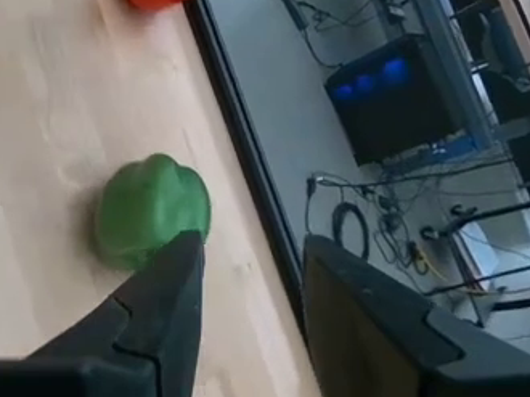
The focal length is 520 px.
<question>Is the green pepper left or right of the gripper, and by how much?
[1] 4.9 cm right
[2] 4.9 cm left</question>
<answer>2</answer>
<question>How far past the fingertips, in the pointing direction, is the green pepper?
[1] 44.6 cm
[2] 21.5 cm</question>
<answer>2</answer>
